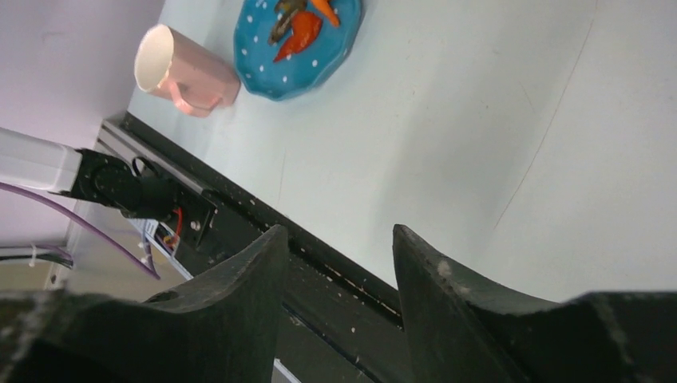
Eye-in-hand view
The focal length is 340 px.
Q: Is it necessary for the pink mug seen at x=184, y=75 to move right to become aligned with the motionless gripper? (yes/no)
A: Yes.
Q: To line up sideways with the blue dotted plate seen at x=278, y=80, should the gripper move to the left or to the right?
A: Left.
